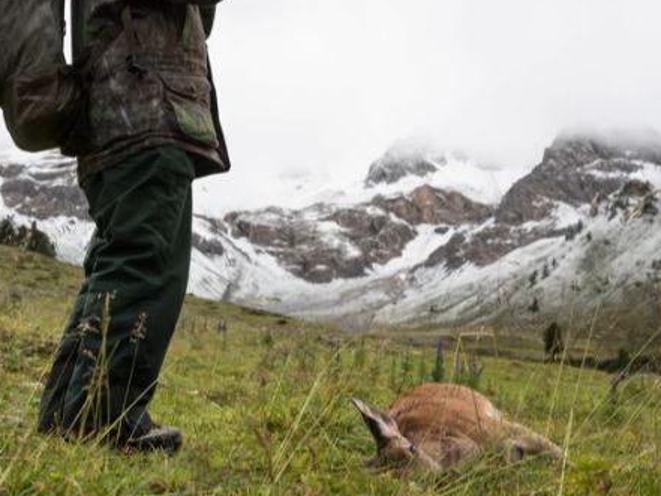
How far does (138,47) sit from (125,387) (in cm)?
189

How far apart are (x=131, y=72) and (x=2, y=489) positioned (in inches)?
92.1

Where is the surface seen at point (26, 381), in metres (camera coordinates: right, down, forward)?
(-2.46, 1.08, 5.66)

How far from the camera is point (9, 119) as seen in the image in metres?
3.86

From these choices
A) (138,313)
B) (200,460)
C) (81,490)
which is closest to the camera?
(81,490)

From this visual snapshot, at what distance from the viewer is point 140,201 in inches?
150

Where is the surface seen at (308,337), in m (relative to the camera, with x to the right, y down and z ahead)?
(-0.37, 1.34, 10.95)

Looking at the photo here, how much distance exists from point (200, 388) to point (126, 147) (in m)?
4.29

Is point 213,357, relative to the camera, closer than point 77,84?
No

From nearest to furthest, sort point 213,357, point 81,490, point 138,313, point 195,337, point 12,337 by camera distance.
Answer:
point 81,490, point 138,313, point 12,337, point 213,357, point 195,337

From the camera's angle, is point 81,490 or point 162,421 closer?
point 81,490

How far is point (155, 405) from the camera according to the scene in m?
6.05

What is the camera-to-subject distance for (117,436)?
10.9 feet

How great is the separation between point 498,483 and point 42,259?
2568 inches

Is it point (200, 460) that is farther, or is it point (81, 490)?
point (200, 460)

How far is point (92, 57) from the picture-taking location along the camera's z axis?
399cm

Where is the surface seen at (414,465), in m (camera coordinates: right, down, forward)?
(0.38, 1.02, 3.53)

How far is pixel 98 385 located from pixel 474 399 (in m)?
1.94

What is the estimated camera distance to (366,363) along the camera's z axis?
463 inches

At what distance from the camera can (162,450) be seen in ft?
12.1

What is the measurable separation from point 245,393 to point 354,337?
2561 millimetres

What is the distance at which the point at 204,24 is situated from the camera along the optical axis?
471 centimetres

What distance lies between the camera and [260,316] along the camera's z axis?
63.1 metres
